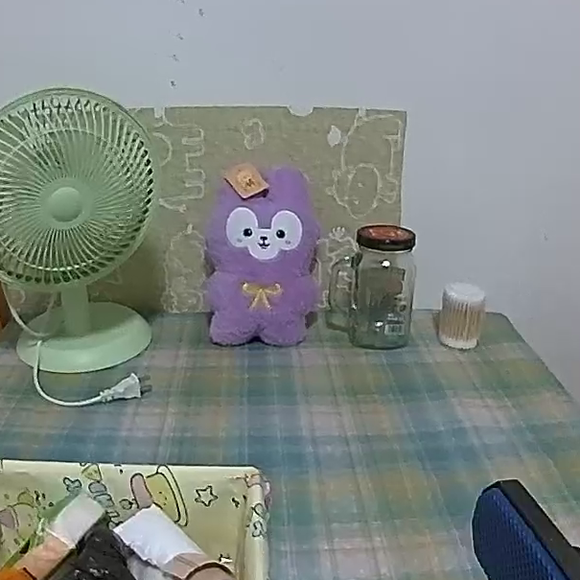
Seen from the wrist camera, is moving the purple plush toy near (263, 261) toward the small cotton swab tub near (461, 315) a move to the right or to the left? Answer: Right.
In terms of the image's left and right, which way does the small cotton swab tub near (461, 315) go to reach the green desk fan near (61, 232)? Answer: Left.
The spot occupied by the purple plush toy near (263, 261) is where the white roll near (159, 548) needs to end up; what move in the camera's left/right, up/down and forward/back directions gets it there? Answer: Right: 8.3 cm, up: 19.3 cm and forward: 38.4 cm.
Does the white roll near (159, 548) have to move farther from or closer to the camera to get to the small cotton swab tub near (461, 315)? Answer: Farther.
